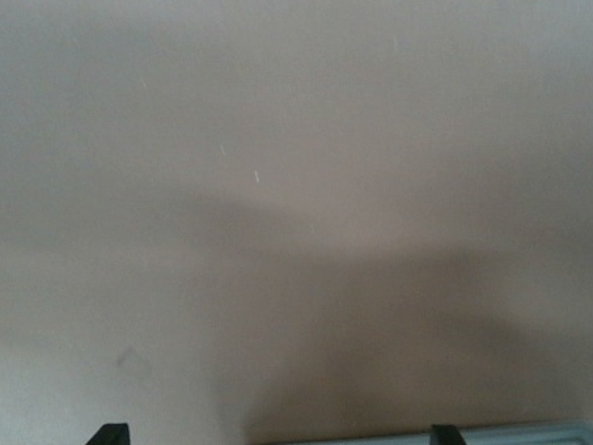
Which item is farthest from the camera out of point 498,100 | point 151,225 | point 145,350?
point 145,350

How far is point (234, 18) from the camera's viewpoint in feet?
0.939

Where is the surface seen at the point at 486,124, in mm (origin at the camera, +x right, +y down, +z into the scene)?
(108, -55, 290)

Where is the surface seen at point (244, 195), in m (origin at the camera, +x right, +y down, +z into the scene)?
(-0.032, -0.016, 0.320)

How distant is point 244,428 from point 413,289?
0.174 meters

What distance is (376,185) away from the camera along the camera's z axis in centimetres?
30.9

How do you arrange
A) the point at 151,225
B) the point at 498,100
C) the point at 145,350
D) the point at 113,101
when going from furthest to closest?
the point at 145,350
the point at 151,225
the point at 113,101
the point at 498,100

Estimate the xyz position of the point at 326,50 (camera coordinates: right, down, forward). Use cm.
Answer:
(1.7, -9.4, 28.6)

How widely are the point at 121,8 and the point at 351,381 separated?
0.278 metres

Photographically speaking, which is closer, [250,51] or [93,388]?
[250,51]

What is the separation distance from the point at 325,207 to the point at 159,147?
0.353ft

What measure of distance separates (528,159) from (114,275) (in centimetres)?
27.5

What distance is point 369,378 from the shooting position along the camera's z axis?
14.02 inches

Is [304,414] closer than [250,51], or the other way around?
[250,51]

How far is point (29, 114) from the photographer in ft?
1.041

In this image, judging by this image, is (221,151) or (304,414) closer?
(221,151)

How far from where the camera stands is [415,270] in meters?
0.324

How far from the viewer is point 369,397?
0.361 m

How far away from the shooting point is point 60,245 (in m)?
0.346

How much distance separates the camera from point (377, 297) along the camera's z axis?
1.096 ft

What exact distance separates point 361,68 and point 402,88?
25mm

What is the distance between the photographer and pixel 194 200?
325mm

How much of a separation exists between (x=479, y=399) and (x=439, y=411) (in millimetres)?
30
